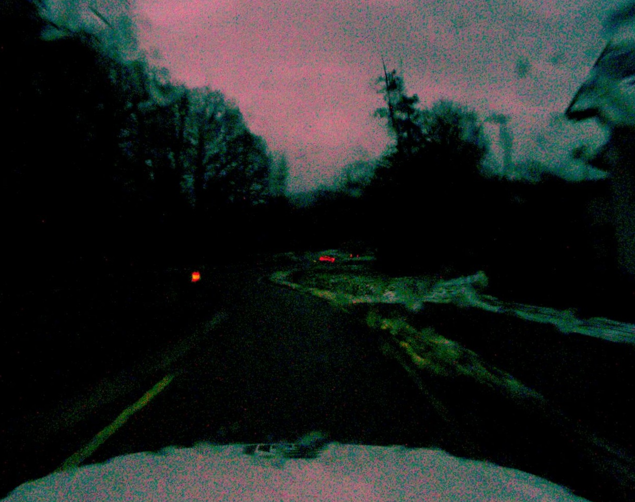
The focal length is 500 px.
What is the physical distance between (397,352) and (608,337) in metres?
3.58

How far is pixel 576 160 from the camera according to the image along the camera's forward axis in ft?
70.0

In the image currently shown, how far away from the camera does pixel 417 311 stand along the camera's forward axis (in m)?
14.4

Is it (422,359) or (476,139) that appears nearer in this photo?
(422,359)

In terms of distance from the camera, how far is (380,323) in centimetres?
1212

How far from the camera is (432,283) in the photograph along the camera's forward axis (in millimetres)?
24243

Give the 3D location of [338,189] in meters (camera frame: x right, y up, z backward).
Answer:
(2.05, 5.86, -48.61)

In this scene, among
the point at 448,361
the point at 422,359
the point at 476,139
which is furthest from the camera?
the point at 476,139

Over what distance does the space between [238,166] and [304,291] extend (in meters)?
52.3

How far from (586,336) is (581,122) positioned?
10.3 metres

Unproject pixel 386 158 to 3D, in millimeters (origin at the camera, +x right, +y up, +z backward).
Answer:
(4735, 6366, -35366)

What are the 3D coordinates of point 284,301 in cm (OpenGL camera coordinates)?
(-115, -177, -1758)

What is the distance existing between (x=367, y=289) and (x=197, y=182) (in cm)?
5601

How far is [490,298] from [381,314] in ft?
15.0

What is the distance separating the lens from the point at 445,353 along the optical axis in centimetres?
741

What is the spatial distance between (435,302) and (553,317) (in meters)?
5.06

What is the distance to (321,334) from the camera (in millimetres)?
10240

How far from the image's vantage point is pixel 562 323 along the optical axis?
10366 millimetres

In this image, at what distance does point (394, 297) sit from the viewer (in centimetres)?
1929

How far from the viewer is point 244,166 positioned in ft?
238

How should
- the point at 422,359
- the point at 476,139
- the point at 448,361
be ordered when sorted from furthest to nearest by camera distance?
the point at 476,139 → the point at 422,359 → the point at 448,361
